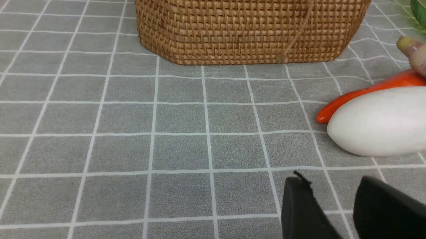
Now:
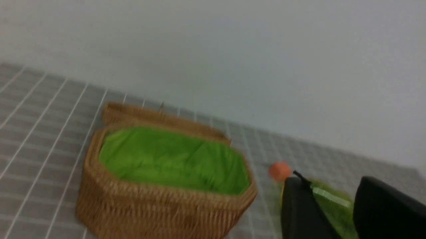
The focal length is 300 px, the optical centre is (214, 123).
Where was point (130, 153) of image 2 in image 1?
out of view
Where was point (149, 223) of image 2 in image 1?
[241, 19]
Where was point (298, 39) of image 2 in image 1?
out of view
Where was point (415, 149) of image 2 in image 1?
out of view
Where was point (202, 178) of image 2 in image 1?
out of view
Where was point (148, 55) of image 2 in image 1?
out of view
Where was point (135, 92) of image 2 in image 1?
out of view
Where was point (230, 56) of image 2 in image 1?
out of view
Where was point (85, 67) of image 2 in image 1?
out of view
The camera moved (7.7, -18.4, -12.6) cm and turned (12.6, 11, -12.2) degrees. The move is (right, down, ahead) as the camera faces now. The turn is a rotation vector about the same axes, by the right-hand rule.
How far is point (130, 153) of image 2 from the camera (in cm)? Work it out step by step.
Same point in image 1: out of view, so can't triangulate
Estimated depth ≈ 53.7 cm
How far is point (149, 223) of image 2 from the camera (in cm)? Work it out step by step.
Same point in image 1: (241, 19)
Lens distortion: small
Without the rotation = (241, 19) rotated by (-12.6, -11, 12.2) degrees = (197, 90)
Parallax in y = 90 - 223 = -133 px
Pixels from centre = 90 - 123 = -33 px
Depth = (focal length · move down - pixels from centre · move ahead) / parallax = (300 · (-18.4) - (-33) · (-12.6)) / (-133) = (-5520 - 415.8) / (-133) = -5935.8 / (-133) = 44.6 cm
